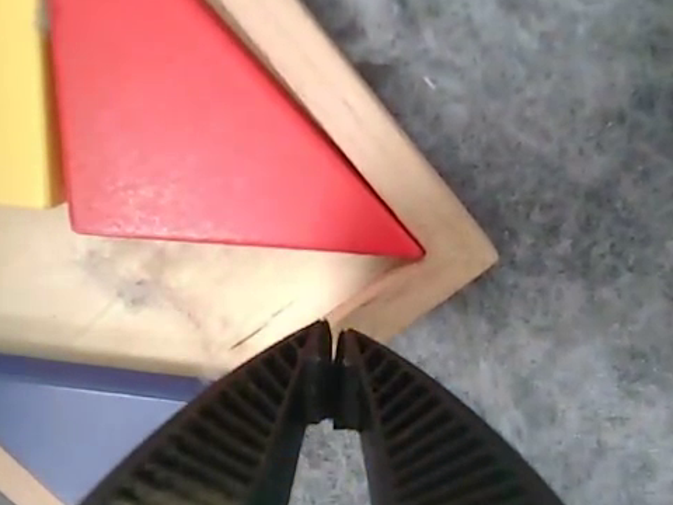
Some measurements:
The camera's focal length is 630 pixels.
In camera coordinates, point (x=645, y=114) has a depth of 117 mm.
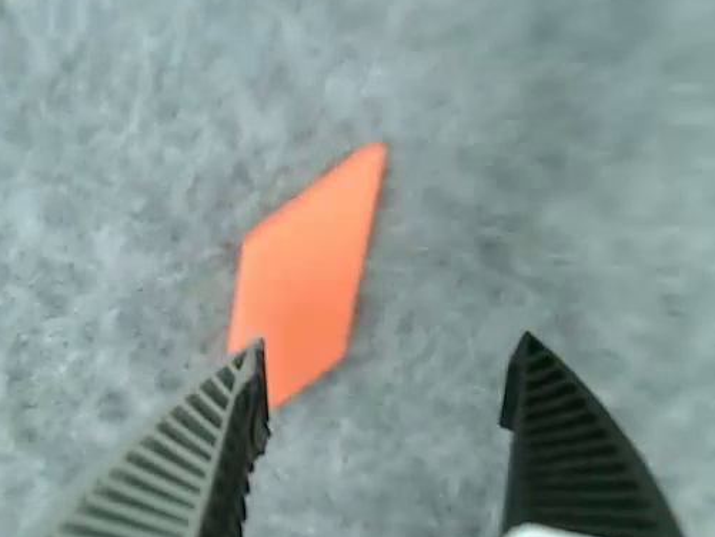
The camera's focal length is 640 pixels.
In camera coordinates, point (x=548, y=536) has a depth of 76 mm.
